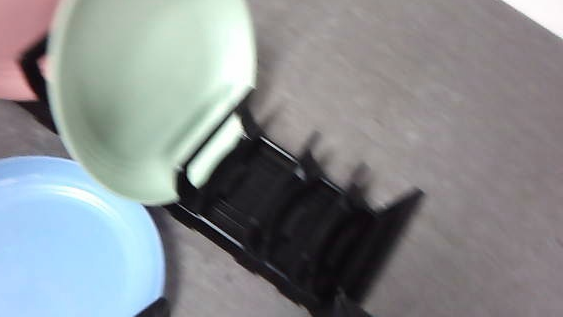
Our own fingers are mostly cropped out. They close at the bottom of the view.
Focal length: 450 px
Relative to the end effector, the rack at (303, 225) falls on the right.
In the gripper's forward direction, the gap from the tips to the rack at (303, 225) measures 27.4 cm.
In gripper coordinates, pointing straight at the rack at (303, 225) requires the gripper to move down.
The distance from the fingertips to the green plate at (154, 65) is 29.1 cm.
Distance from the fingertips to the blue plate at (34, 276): 29.7 cm.
